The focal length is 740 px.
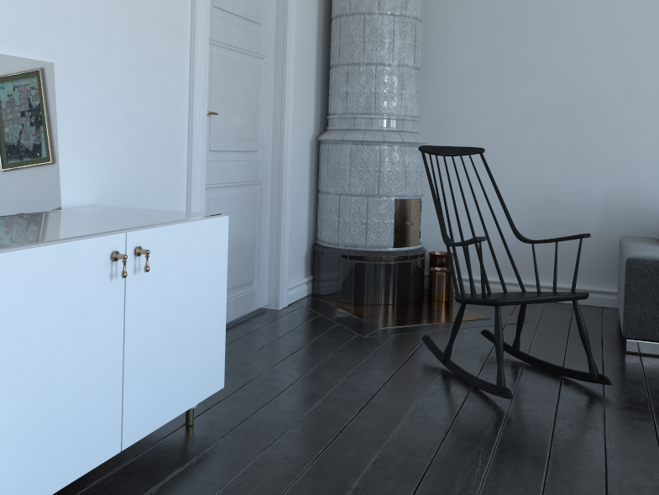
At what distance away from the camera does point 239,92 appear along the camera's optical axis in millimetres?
3907

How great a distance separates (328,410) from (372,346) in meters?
0.92

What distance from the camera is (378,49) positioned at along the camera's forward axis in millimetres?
4531

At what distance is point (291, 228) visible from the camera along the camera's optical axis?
4.61m

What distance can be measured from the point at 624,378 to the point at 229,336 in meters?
1.88

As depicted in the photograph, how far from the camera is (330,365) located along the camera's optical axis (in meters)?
3.40

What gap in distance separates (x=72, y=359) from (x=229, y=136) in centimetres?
214

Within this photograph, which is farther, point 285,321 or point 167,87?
point 285,321

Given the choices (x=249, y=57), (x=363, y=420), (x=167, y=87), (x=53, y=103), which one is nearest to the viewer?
(x=53, y=103)

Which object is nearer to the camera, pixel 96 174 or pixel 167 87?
pixel 96 174

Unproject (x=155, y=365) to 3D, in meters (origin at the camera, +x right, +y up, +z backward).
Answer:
(-0.52, -0.35, -2.25)

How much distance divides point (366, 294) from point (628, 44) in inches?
90.6

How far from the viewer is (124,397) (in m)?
2.12

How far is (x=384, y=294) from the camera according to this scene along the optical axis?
4.68 meters

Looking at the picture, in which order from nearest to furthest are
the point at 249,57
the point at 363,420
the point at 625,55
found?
the point at 363,420
the point at 249,57
the point at 625,55

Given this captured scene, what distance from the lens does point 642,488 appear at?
7.45 ft

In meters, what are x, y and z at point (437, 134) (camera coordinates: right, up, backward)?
(0.75, 0.78, -5.08)

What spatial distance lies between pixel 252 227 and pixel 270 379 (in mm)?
1235

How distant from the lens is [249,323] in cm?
412

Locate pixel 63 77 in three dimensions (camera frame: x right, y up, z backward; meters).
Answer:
(-0.93, 0.59, -2.55)

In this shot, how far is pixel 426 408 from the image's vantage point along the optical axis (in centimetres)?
290

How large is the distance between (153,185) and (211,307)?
2.71 feet

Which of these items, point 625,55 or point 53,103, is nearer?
point 53,103
